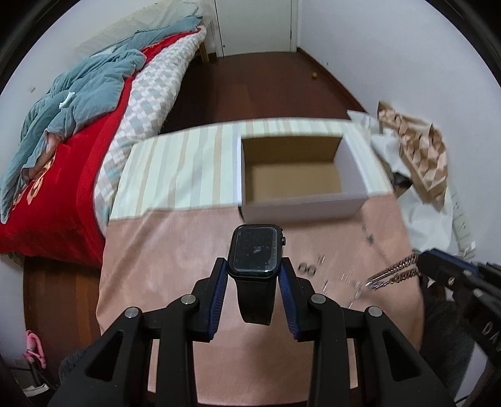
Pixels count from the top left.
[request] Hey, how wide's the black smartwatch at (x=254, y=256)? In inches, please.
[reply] 1.2 in
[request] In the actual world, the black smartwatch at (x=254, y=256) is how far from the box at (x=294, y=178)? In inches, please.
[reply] 9.4 in
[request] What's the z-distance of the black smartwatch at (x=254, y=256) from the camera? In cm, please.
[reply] 11.3 cm
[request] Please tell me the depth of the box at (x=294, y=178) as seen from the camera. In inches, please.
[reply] 12.7 in
